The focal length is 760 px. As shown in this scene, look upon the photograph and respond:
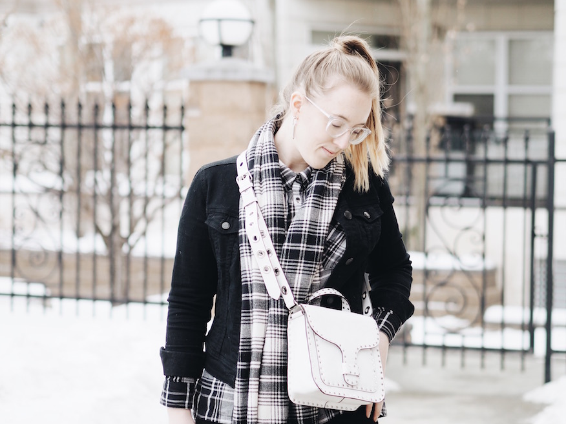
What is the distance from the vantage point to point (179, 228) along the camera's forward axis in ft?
6.66

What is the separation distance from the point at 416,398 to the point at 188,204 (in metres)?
3.68

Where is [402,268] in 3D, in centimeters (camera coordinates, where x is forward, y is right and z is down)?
(221, 35, 16)

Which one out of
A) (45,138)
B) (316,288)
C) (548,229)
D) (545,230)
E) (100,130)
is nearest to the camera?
(316,288)

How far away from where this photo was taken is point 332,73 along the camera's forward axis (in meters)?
1.89

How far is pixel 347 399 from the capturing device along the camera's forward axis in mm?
1757

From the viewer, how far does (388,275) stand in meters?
2.19

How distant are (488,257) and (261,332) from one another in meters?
7.96

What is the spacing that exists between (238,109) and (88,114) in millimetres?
3819

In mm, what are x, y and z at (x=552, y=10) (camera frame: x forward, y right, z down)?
(12461, 4439, -3317)

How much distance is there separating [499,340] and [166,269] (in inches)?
146

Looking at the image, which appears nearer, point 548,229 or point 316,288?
point 316,288

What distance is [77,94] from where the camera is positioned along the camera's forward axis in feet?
28.0

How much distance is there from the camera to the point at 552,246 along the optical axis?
17.3ft

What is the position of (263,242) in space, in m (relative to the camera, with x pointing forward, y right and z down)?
(1.89, -0.05, 0.08)

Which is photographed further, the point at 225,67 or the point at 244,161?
the point at 225,67

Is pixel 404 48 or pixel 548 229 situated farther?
pixel 404 48

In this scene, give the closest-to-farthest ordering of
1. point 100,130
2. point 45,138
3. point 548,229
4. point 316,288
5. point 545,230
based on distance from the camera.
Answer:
point 316,288 < point 548,229 < point 45,138 < point 100,130 < point 545,230

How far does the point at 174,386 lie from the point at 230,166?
59cm

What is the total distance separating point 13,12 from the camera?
9810mm

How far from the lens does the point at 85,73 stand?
28.3 ft

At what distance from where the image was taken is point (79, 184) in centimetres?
664

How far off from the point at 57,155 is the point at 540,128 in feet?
25.1
